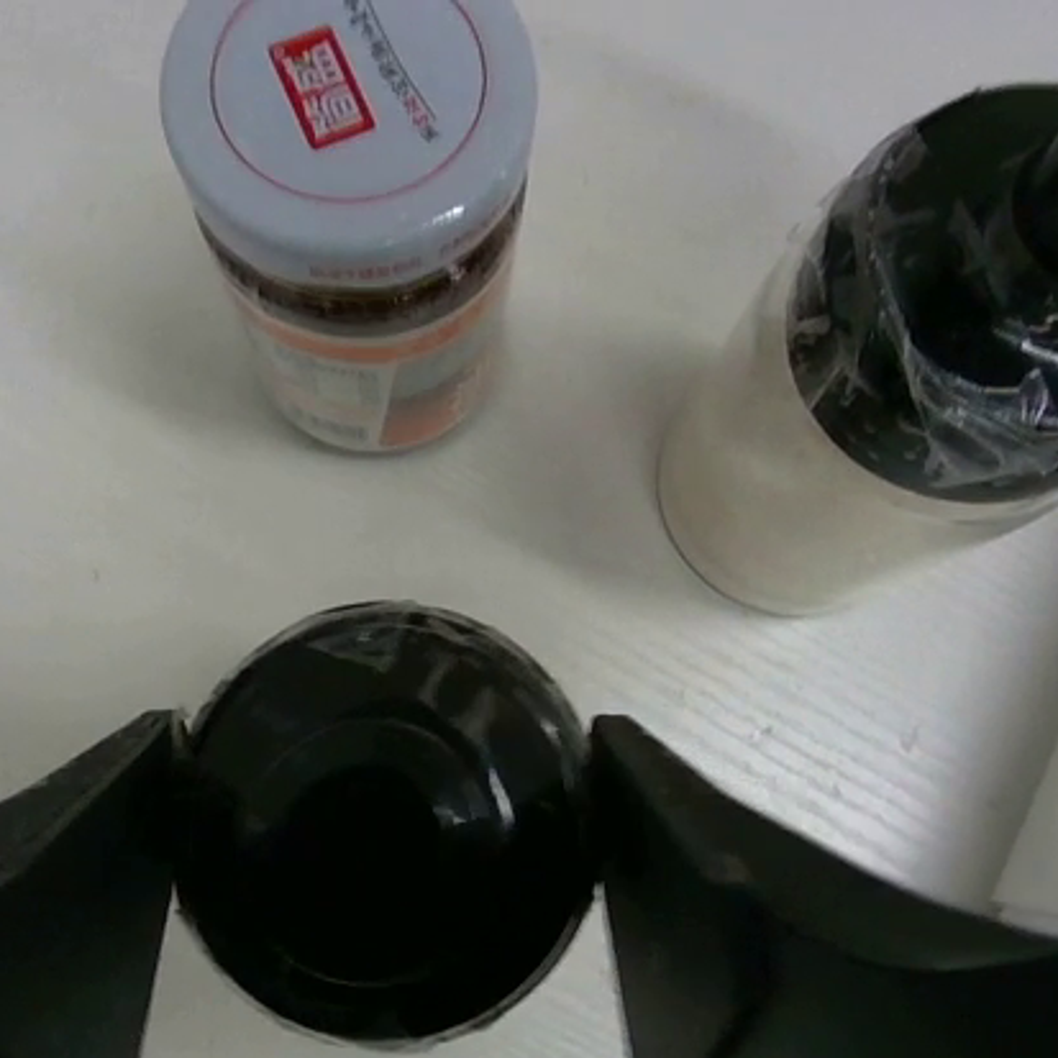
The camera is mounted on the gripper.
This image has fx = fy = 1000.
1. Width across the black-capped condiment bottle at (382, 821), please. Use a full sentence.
The real width of the black-capped condiment bottle at (382, 821) is roughly 5.0 centimeters.
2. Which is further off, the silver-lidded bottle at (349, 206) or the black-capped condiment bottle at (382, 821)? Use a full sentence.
Of the two, the silver-lidded bottle at (349, 206) and the black-capped condiment bottle at (382, 821), the farther is the silver-lidded bottle.
